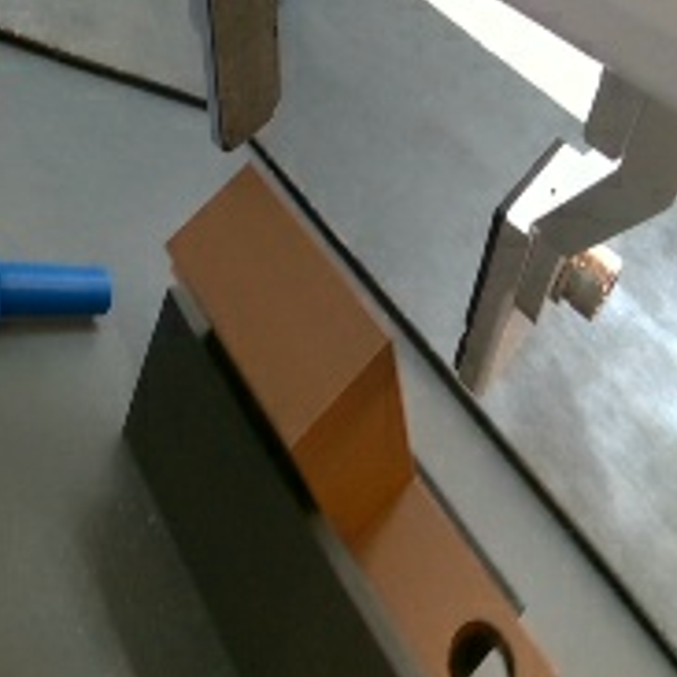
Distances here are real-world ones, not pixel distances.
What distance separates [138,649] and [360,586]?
65 mm

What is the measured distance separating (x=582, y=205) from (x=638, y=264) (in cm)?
34.8

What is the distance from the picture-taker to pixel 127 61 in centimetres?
43.5

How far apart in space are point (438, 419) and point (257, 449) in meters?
0.205

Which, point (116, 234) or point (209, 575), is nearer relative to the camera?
point (209, 575)

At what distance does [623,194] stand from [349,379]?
0.203ft

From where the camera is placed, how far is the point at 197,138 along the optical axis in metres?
0.448

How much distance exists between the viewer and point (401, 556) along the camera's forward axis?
0.183 m

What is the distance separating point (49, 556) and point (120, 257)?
0.477 ft

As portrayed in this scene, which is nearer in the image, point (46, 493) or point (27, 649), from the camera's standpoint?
point (27, 649)

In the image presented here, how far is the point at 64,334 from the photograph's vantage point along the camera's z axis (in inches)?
8.84

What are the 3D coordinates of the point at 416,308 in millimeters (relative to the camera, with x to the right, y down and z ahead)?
(54, -16, 408)

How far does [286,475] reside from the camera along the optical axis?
0.522 ft

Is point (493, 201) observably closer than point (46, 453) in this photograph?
No

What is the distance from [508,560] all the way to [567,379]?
122 millimetres

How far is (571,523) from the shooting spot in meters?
0.339

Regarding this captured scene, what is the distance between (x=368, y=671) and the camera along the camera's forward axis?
14.0cm

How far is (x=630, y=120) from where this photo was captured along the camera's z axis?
0.296 ft

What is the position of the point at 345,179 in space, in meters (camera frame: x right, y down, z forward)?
(0.006, -0.096, 0.466)

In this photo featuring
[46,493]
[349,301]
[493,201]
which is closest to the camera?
[349,301]

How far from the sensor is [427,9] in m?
0.538

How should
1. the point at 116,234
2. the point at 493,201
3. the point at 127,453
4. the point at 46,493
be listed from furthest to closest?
1. the point at 493,201
2. the point at 116,234
3. the point at 127,453
4. the point at 46,493

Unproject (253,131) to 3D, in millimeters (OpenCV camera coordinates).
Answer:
(-23, -43, 158)
